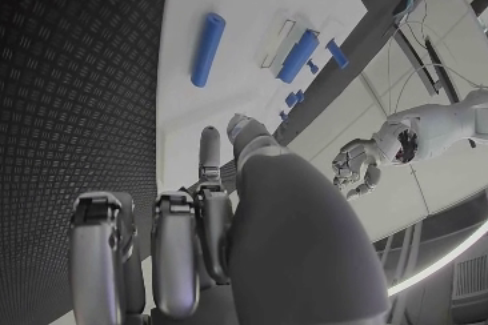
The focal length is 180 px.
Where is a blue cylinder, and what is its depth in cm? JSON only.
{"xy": [214, 24], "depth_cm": 9.9}
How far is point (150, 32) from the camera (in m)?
0.092
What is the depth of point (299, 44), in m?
0.183
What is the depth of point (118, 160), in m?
0.159
